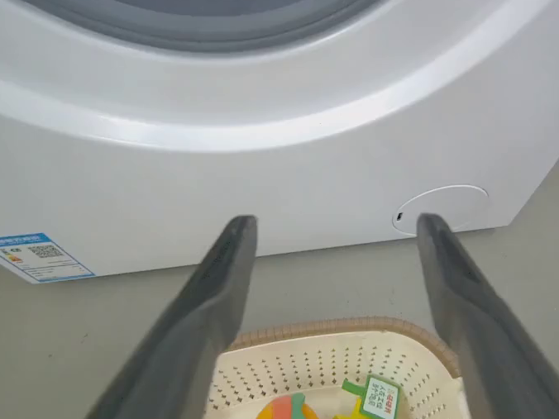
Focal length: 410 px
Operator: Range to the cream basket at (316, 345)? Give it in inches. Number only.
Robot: 13.8
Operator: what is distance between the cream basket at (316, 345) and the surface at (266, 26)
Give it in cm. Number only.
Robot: 25.6
